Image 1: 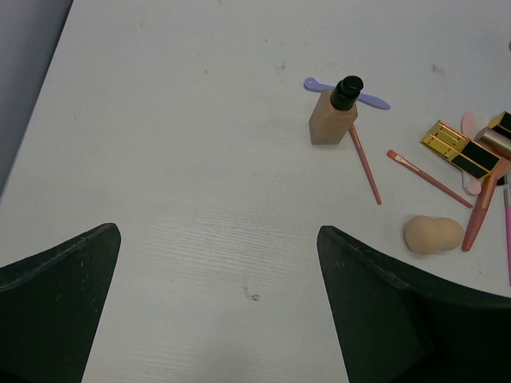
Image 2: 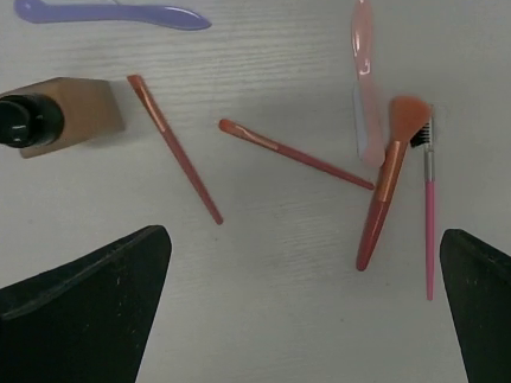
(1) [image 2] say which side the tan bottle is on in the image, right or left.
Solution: Left
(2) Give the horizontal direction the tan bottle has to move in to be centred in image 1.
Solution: Left
